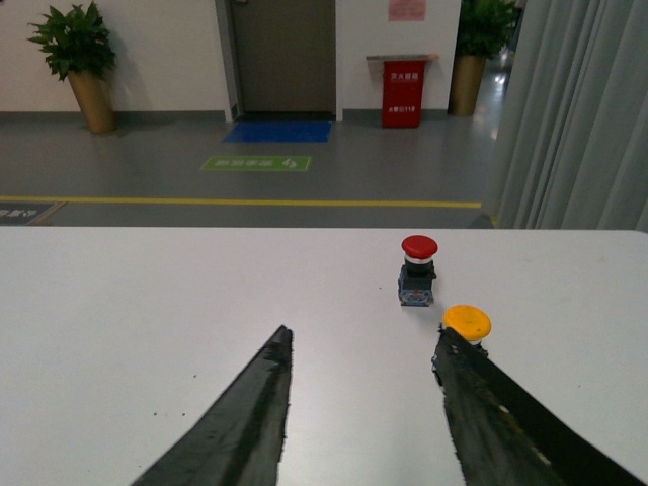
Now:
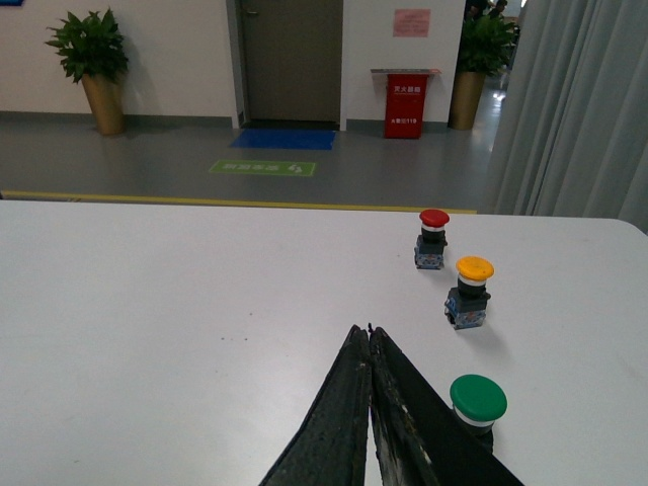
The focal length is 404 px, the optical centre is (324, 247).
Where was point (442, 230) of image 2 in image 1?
[430, 261]
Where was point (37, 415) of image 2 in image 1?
out of view
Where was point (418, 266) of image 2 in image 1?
[402, 303]
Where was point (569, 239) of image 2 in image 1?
[582, 259]
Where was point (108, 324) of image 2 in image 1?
[21, 395]
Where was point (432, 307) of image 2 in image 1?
[416, 360]
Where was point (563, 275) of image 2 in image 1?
[576, 310]
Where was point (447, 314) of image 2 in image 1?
[434, 371]
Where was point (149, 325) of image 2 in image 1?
[70, 395]
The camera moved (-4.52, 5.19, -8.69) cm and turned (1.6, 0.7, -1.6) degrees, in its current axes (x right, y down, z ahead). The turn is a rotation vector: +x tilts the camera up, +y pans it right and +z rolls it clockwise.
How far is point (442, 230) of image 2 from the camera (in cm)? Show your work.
Match in image 1: (430, 261)
Lens distortion: small
Corrected for the turn = (430, 261) rotated by (-1.6, -0.7, 1.6) degrees = (424, 275)
Disparity in y = 275 - 230 = 45 px
Pixels from centre = 275 - 247 = 28 px
Depth = (focal length * move down - pixels from centre * move ahead) / disparity = (404 * 5.19 - 28 * (-8.69)) / 45 = (2096.76 - (-243.32)) / 45 = 2340.08 / 45 = 52.0 cm
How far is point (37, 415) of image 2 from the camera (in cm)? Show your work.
Match in image 1: out of view, so can't triangulate
Depth by eye: about 34.5 cm
